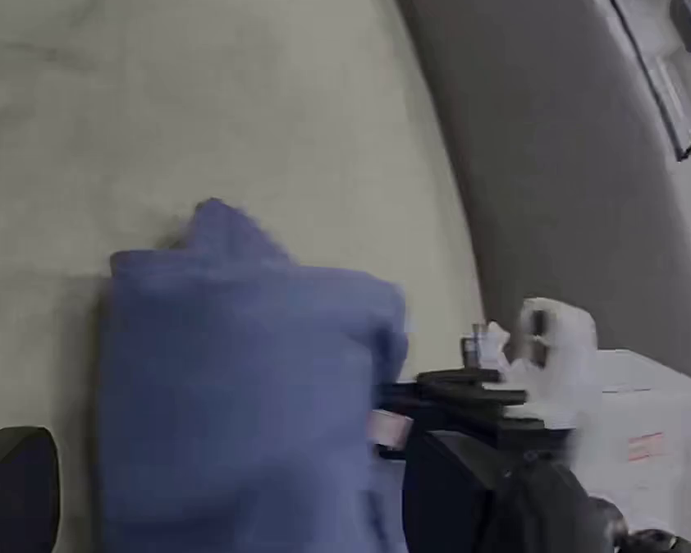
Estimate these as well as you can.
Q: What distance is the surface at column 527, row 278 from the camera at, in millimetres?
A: 978 millimetres
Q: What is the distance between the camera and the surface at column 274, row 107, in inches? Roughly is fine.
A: 12 inches
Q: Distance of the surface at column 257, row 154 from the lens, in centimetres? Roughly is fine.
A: 26 centimetres
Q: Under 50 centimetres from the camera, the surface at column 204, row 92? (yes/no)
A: yes
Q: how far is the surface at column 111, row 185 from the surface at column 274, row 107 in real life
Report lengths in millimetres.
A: 166 millimetres
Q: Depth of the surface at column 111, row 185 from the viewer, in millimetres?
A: 155 millimetres
